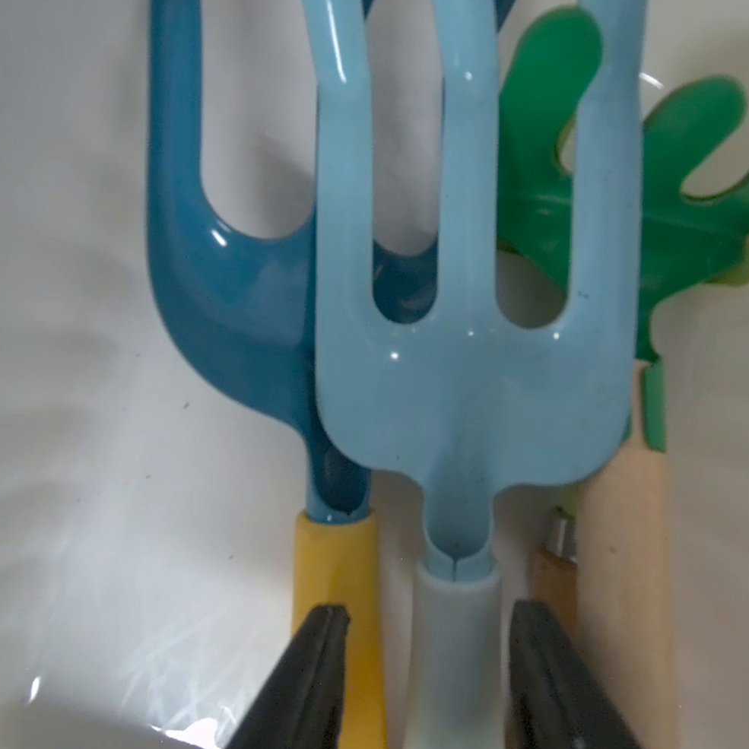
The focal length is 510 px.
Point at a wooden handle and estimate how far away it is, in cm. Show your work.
Position in the image: (639, 679)
Endpoints: (579, 578), (670, 573)
Apparent size = √((670 - 579)² + (578 - 573)²) = 91 px
Actual size ≈ 1.5 cm
Depth = focal length × actual size / apparent size = 510 × 1.5 / 91 = 8.4 cm
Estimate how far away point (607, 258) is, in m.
0.091
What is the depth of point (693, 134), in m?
0.098
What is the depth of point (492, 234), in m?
0.092
